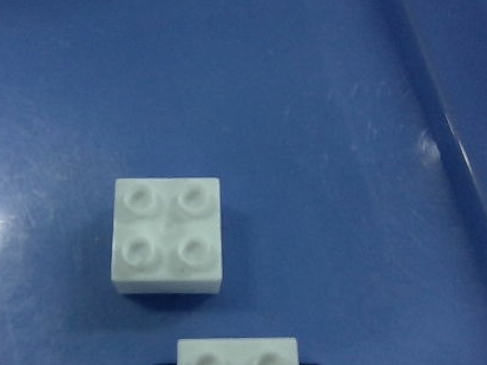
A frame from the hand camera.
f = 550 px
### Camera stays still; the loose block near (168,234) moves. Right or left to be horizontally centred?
right

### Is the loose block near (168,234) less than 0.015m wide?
no

